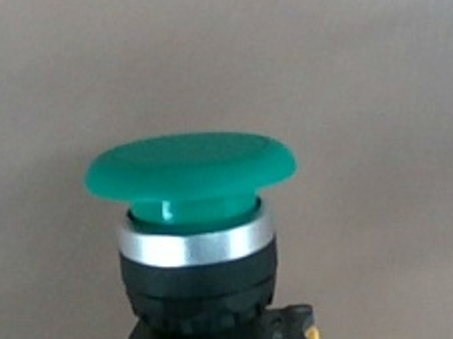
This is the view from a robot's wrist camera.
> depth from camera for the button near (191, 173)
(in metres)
~0.140 metres
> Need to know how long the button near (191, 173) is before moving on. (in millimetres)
~37 millimetres
